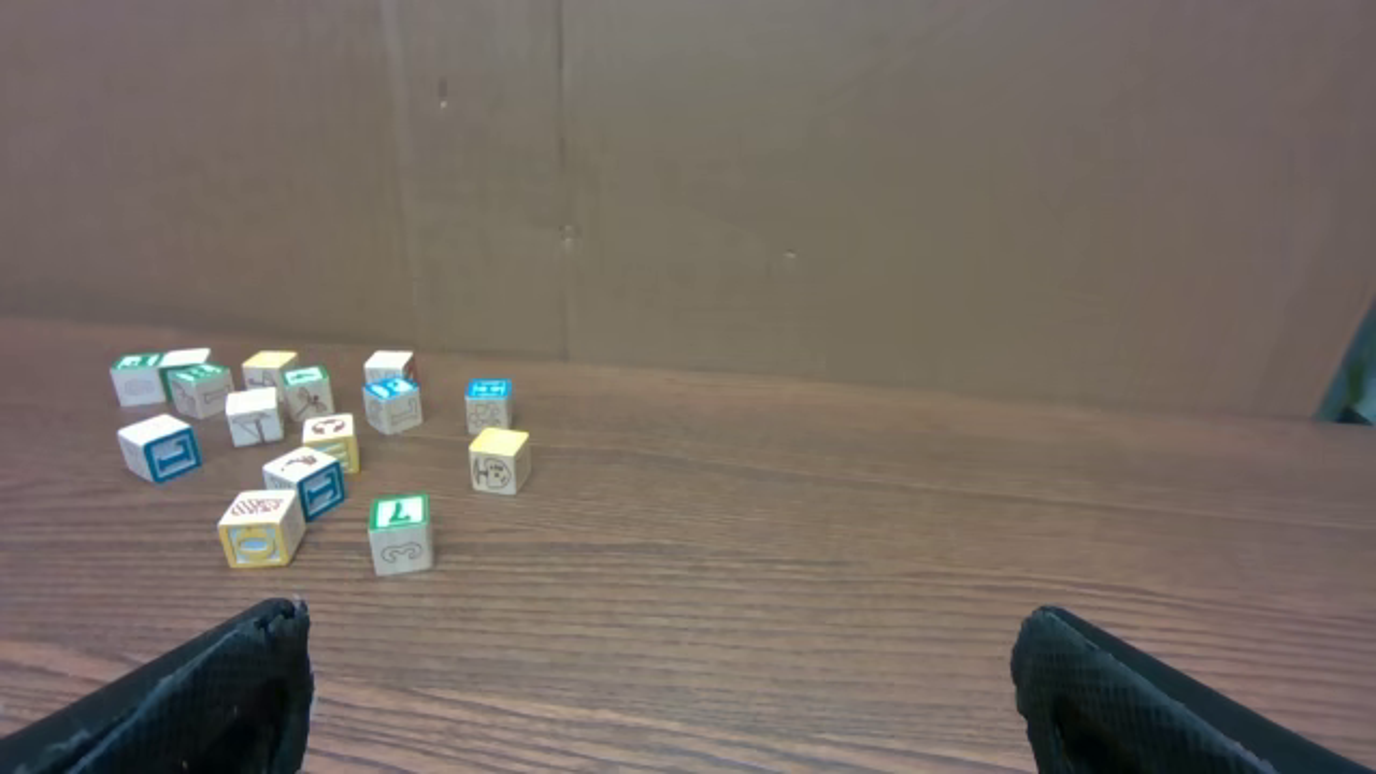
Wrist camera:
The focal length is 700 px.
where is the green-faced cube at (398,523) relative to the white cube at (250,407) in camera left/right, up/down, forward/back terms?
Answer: 14.8 cm right, 5.8 cm down and 11.0 cm back
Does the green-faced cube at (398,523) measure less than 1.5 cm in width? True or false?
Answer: false
